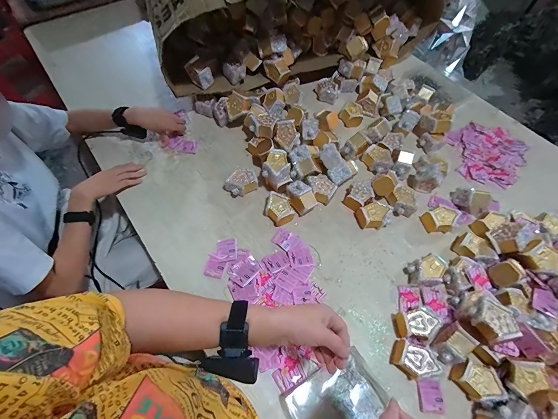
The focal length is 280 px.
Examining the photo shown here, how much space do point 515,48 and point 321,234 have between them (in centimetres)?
244.0

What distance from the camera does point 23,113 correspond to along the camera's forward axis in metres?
0.675

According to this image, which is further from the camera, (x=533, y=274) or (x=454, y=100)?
(x=454, y=100)

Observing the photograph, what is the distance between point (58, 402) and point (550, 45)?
2748mm

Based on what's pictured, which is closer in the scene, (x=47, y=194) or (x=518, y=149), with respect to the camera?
(x=47, y=194)

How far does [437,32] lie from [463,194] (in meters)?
1.484

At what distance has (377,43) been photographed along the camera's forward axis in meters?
0.960

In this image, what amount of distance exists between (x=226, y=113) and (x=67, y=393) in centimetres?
76.6

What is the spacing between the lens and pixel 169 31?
64.4cm

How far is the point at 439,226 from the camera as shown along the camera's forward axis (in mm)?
697

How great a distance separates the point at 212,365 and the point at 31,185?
2.193 feet

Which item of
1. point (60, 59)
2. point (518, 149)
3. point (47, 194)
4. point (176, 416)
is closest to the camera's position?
point (176, 416)

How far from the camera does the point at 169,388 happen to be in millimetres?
285

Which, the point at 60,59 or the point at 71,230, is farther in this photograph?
the point at 60,59

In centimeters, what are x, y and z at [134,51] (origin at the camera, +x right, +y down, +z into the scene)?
(-57.0, -62.2, 108.8)

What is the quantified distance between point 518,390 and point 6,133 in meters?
1.228

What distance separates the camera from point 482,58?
212.2 cm

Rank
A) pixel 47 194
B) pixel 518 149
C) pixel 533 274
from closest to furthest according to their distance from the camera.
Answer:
pixel 533 274, pixel 47 194, pixel 518 149

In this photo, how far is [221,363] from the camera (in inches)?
14.77

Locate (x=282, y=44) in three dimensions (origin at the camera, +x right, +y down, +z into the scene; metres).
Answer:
(0.011, -0.491, 0.824)

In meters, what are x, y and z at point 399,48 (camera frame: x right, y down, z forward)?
(0.443, -0.592, 1.015)

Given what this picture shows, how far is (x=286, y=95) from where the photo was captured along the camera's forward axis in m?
0.902

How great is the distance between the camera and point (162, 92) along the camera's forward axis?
939mm
